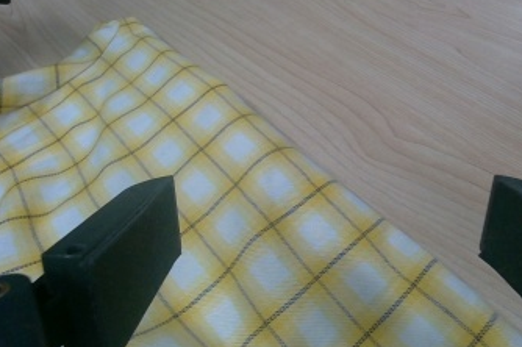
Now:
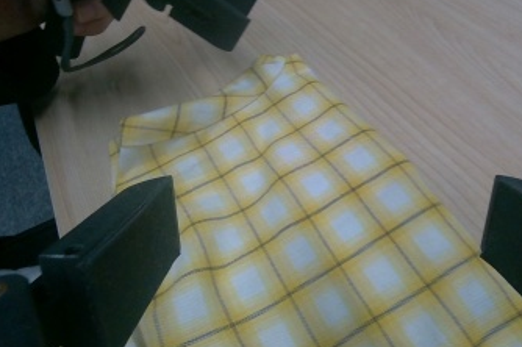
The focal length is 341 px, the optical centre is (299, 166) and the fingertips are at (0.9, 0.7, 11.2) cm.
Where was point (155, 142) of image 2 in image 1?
out of view
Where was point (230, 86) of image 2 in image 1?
[68, 57]
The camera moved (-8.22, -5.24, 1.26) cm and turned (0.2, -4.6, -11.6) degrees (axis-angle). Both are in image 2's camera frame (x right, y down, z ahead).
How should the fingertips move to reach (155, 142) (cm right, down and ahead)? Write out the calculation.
Same point in image 1: out of view, so can't triangulate
Depth ~ 21.6 cm
Right of the camera = (x - centre x) * depth / focal length = (155 - 299) * 21.6 / 341 = -9.1 cm
Down from the camera = (y - centre y) * depth / focal length = (142 - 166) * 21.6 / 341 = -1.5 cm
From the fingertips = (right, down, depth) - fingertips = (-9.1, -1.5, 21.6) - (0.9, 0.7, 11.2) = (-10.0, -2.2, 10.4) cm
Would closing now pinch that exact spot? no
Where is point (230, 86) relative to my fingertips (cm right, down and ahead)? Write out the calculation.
Same point in image 1: (68, 57)
Lens distortion: small
With the camera's turn undone = (68, 57) rotated by (-0.2, 4.6, 11.6) degrees = (131, 24)
Parallax in x = 131 - 230 = -99 px
Pixels from centre = 131 - 299 = -168 px
Depth = (focal length * move right - pixels from centre * move ahead) / parallax = (341 * (-8.22) - (-168) * 1.26) / (-99) = (-2803.02 - (-211.68)) / (-99) = -2591.34 / (-99) = 26.2 cm
Right of the camera = (x - centre x) * depth / focal length = (230 - 299) * 26.2 / 341 = -5.3 cm
Down from the camera = (y - centre y) * depth / focal length = (86 - 166) * 26.2 / 341 = -6.1 cm
From the fingertips = (right, down, depth) - fingertips = (-5.3, -6.1, 26.2) - (0.9, 0.7, 11.2) = (-6.2, -6.8, 15.0) cm
Would closing now pinch that exact spot? no
